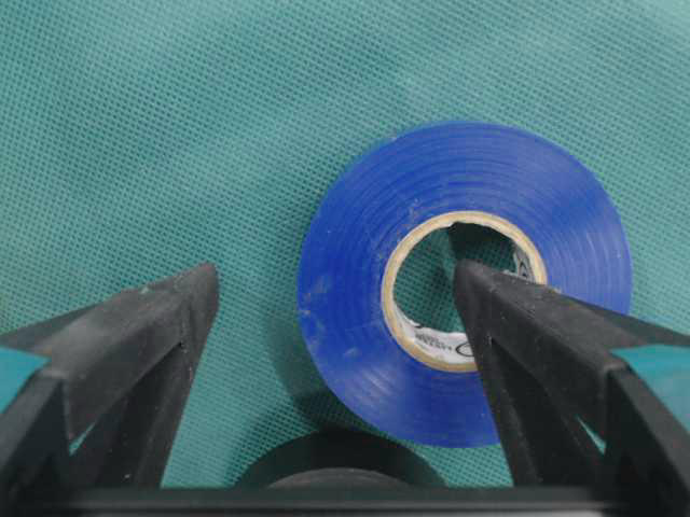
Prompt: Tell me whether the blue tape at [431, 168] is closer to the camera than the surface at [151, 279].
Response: Yep.

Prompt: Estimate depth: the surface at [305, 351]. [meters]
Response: 0.18 m.

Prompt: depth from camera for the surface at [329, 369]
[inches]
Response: 6 in.

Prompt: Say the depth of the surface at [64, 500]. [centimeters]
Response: 9 cm.

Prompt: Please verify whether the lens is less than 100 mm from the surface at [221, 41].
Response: Nope.

